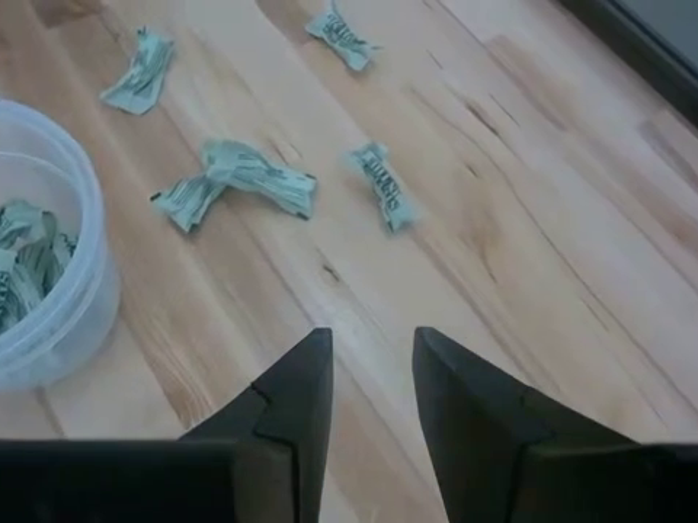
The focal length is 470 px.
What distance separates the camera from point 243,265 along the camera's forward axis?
0.250m

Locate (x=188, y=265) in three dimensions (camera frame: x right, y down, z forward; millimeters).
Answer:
(-84, 2, 244)

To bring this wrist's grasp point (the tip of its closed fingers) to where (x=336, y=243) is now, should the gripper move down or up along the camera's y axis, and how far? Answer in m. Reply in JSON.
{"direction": "up", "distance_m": 0.030}

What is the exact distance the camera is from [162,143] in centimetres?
27.1

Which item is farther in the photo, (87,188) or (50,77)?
(50,77)

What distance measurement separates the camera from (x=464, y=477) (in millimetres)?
77

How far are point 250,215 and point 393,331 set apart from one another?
0.101 m

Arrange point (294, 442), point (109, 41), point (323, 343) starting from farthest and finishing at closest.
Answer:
point (109, 41) > point (323, 343) > point (294, 442)

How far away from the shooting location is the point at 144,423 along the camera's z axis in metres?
0.210

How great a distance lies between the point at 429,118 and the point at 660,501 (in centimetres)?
30.0

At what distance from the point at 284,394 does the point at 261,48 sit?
29.6 centimetres

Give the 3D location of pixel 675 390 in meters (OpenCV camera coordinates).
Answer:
(0.181, 0.071, 0.266)

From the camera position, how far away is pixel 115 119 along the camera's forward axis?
0.891ft

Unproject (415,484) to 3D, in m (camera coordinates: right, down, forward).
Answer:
(0.031, 0.104, 0.221)

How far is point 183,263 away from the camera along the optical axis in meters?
0.244

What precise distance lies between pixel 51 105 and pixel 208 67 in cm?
9.6

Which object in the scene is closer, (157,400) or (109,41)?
(157,400)

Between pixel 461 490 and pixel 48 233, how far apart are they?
0.674 feet

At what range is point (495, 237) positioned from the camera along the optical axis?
0.286 metres

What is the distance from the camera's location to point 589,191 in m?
0.314

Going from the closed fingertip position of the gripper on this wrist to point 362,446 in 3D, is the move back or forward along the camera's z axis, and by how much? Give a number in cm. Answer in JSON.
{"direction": "forward", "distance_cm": 11.4}

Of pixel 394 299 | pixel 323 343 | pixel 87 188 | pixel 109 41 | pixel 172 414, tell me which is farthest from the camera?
pixel 109 41

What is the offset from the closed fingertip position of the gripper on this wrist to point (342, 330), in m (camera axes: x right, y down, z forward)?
(-0.010, 0.016, 0.136)

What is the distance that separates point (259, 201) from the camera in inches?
10.50

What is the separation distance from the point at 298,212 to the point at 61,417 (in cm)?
15.3

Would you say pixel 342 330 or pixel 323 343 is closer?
pixel 323 343

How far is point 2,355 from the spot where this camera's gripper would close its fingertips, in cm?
11.4
